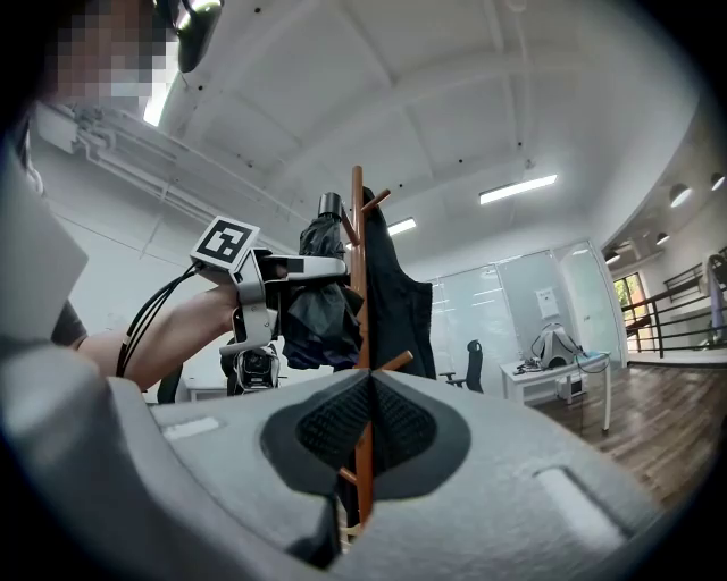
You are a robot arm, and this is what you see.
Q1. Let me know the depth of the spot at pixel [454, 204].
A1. 300.3 centimeters

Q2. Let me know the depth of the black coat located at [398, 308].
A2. 38.2 centimeters

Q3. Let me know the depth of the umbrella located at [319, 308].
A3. 20.3 centimeters

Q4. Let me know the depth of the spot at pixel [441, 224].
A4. 346.5 centimeters

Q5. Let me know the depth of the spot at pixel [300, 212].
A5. 316.0 centimeters

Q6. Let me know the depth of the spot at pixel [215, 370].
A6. 173.1 centimeters

